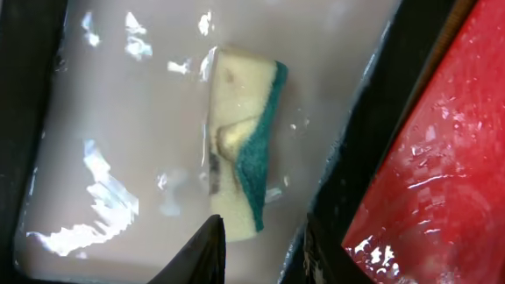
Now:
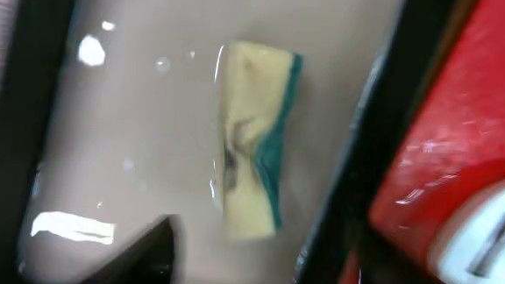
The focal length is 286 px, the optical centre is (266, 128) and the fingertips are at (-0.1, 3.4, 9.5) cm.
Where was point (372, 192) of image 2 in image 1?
[358, 200]
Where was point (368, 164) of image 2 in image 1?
[355, 171]
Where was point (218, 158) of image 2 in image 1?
[205, 156]
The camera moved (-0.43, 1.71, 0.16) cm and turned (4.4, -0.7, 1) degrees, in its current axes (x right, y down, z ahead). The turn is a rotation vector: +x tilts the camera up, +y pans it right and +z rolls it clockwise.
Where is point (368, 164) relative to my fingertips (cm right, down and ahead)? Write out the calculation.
In image 1: (355, 171)
Lens distortion: small
Corrected for the turn = (355, 171) rotated by (-4.4, 0.7, -1) degrees = (361, 192)
Parallax in y = 192 − 164 = 28 px
Pixels from centre = 192 − 128 = 64 px
Depth = (focal length × move down − pixels from centre × move ahead) / parallax = (286 × 1.71 − 64 × 0.16) / 28 = (489.06 − 10.24) / 28 = 478.82 / 28 = 17.1 cm
Right of the camera = (x − centre x) × depth / focal length = (368 − 266) × 17.1 / 286 = 6.1 cm
Down from the camera = (y − centre y) × depth / focal length = (164 − 128) × 17.1 / 286 = 2.2 cm
Offset = (right, down, depth) − fingertips = (6.1, 2.2, 17.1) − (-0.1, 3.4, 9.5) = (6.2, -1.2, 7.6) cm
Would the fingertips close on that exact spot? no
